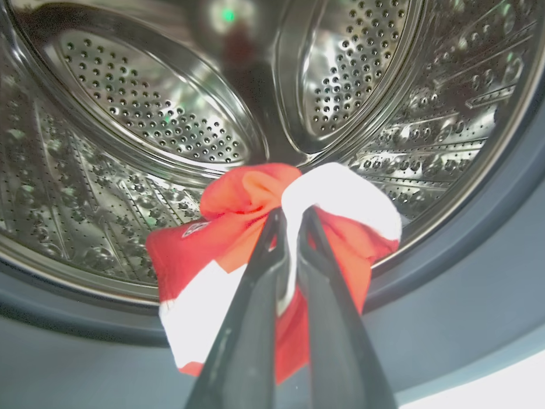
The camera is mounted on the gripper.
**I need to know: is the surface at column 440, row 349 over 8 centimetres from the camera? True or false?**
true

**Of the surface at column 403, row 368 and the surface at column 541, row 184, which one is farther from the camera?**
the surface at column 403, row 368

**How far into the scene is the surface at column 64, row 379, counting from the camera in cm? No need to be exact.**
16 centimetres

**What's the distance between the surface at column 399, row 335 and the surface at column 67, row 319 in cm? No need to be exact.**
21 centimetres

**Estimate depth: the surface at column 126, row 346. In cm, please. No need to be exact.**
19 centimetres

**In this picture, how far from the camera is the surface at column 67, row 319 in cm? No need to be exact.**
18 centimetres

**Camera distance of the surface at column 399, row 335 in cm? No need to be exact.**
18 centimetres

